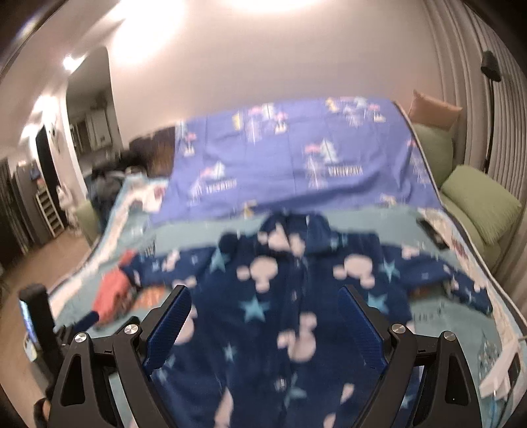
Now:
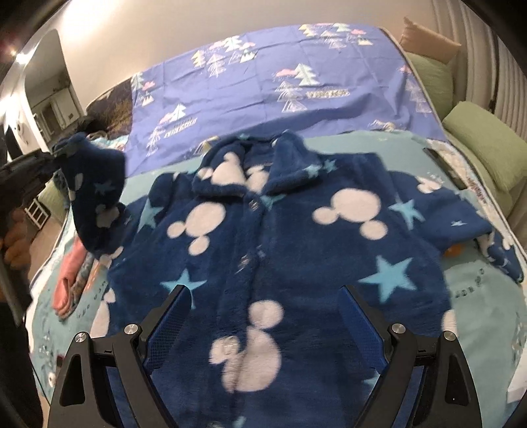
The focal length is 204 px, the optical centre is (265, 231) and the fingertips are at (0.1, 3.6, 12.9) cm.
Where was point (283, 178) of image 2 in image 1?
[315, 249]
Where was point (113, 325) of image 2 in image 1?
[199, 334]
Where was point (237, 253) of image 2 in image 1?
[289, 292]
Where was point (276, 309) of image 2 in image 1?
[313, 321]
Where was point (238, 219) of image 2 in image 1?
[287, 271]
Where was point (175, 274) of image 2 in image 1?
[248, 302]
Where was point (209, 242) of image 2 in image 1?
[269, 284]
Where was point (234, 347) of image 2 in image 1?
[291, 339]
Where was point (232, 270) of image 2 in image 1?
[286, 301]
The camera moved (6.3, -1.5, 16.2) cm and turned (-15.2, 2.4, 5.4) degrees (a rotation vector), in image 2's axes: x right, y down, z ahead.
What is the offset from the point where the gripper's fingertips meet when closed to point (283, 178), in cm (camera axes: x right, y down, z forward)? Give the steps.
Match in image 1: (315, 249)
Lens distortion: small
Corrected for the turn = (315, 249) rotated by (15.2, -2.4, -5.4) degrees = (306, 190)
Shift in x = 306 - 283 = 23 px
Pixels from centre = 306 - 265 = 41 px
Depth = (focal length * move right - pixels from centre * move ahead) / shift = (204 * 6.3 - 41 * 16.2) / 23 = (1285.2 - 664.2) / 23 = 621 / 23 = 27.0 cm
Right of the camera = (x - centre x) * depth / focal length = (283 - 265) * 27.0 / 204 = 2.4 cm
Down from the camera = (y - centre y) * depth / focal length = (178 - 231) * 27.0 / 204 = -7.0 cm
From the fingertips = (right, down, depth) - fingertips = (2.4, -7.0, 27.0) - (0.1, 3.6, 12.9) = (2.3, -10.6, 14.1) cm
Between the fingers? no
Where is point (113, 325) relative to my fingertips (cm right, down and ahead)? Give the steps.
Match in image 1: (199, 334)
Lens distortion: too large to triangulate
Depth ~ 17.0 cm
Right of the camera ~ -18.0 cm
Down from the camera ~ 11.1 cm
From the fingertips = (right, down, depth) - fingertips = (-18.0, 11.1, 17.0) - (0.1, 3.6, 12.9) = (-18.1, 7.5, 4.1) cm
Between the fingers? no
